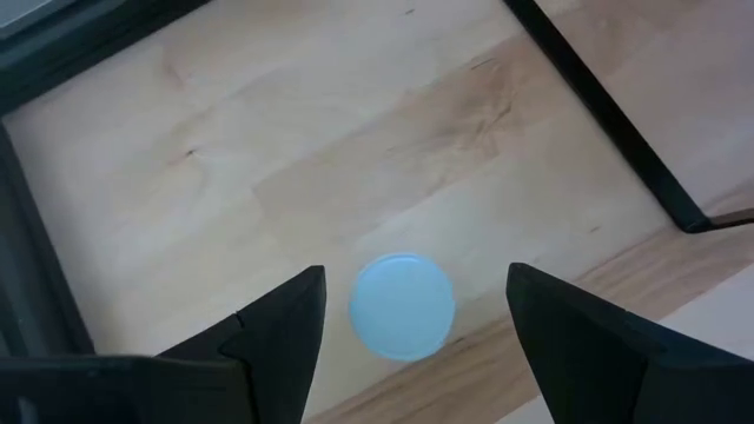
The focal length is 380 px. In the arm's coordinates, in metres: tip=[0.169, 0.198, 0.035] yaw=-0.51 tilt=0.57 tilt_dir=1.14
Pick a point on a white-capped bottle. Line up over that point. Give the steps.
White-capped bottle: at (402, 307)
Where the gripper would land: (416, 282)
Offset right in the picture ~ -0.004 m
Offset up in the picture ~ -0.008 m
Picture right, in the arm's axes = (cos(yaw), sin(yaw)) = (cos(-0.51), sin(-0.51)) = (0.873, -0.488)
Picture up, in the arm's axes = (-sin(yaw), cos(yaw)) = (0.488, 0.873)
Move = offset right * picture right + offset up * picture up = -0.004 * (0.873, -0.488) + (-0.008) * (0.488, 0.873) = (-0.007, -0.005) m
New position = tip + move = (0.169, 0.198) + (-0.007, -0.005) = (0.162, 0.193) m
Length of the move = sqrt((-0.007)**2 + (-0.005)**2) = 0.009 m
Lined up before the move (within 0.02 m)? 0.009 < 0.02, so yes
